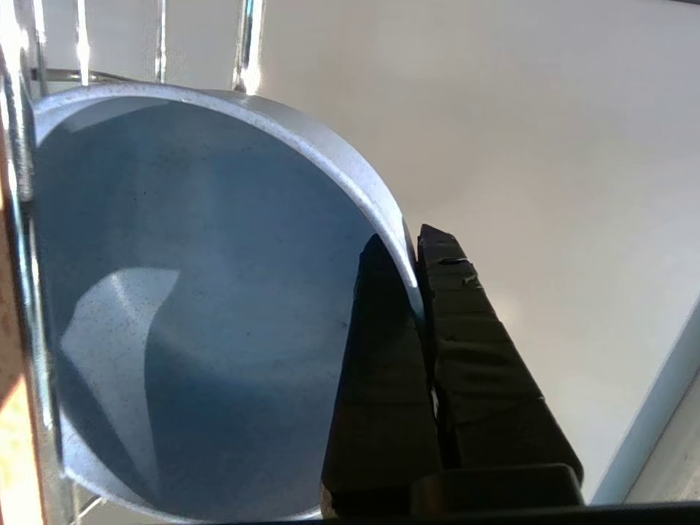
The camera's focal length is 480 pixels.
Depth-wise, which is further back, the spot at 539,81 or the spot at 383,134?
the spot at 383,134

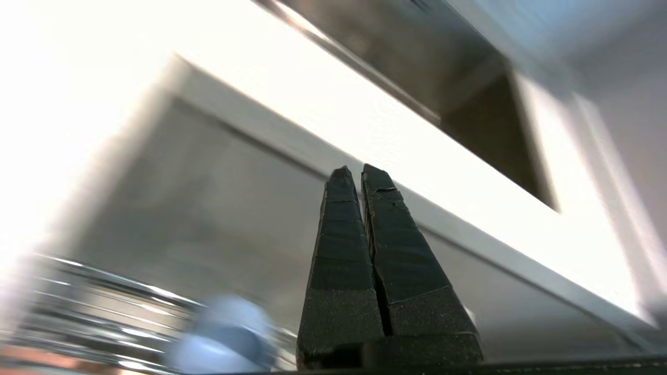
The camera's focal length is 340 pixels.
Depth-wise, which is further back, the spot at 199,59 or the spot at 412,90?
the spot at 412,90

